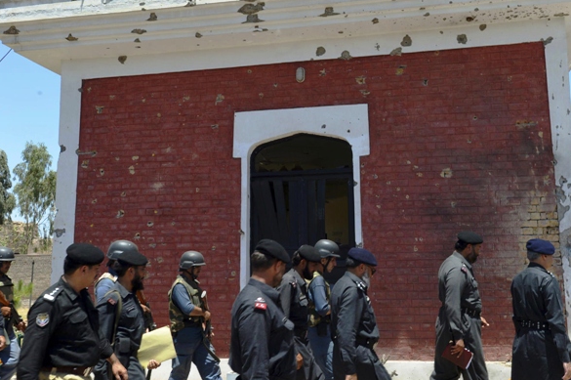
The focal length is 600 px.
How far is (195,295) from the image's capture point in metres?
6.36

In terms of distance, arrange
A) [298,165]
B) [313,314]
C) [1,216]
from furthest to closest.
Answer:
1. [1,216]
2. [298,165]
3. [313,314]

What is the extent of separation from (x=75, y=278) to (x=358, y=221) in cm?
382

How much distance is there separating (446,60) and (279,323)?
4.65 m

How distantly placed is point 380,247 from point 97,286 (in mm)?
3265

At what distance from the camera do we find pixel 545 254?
184 inches

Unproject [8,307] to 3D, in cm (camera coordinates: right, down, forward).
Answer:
(-322, 136, 728)

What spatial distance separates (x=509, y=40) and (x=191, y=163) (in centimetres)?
417

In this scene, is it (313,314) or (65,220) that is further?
(65,220)

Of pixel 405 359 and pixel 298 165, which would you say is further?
pixel 298 165

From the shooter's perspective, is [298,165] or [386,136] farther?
[298,165]

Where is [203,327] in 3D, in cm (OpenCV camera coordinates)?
(-85, 143, 637)

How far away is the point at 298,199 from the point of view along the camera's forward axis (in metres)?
7.50

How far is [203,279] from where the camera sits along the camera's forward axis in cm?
742

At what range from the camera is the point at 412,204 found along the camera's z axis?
6.89m

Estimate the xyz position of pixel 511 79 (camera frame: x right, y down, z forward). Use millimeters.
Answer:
(2646, -1287, 6750)

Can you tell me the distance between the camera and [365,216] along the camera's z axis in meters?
7.01

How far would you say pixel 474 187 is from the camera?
22.0 feet

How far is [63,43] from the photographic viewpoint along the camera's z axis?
778 centimetres

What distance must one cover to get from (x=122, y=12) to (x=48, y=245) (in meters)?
36.6

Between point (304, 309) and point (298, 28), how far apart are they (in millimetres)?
3481

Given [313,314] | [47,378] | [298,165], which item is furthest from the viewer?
[298,165]

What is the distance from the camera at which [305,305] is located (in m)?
5.35
